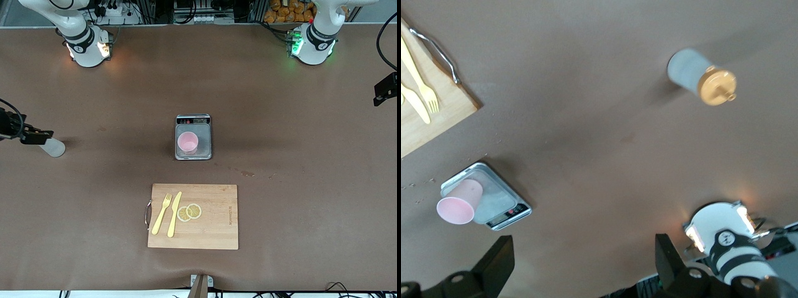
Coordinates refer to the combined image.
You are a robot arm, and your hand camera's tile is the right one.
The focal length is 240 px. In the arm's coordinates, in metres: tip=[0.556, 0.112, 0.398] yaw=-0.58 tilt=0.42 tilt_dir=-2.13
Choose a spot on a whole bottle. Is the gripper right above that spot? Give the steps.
Whole bottle: pixel (701, 79)
Spot straight below the gripper: (591, 80)
Error right in the image ~ 0.167 m
Error up in the image ~ 0.042 m
Image right, in the arm's axes = (cos(yaw), sin(yaw)) = (cos(-0.58), sin(-0.58)) = (0.836, -0.548)
Image up, in the arm's axes = (-sin(yaw), cos(yaw)) = (0.548, 0.836)
Move = error right * image right + error up * image up = 0.167 * (0.836, -0.548) + 0.042 * (0.548, 0.836) = (0.163, -0.056) m
Target = tip + move = (0.556, 0.112) + (0.163, -0.056) = (0.719, 0.056) m
Distance to move = sqrt(0.163**2 + (-0.056)**2) = 0.172 m
Lined up (within 0.02 m)? 0.172 >= 0.02, so no
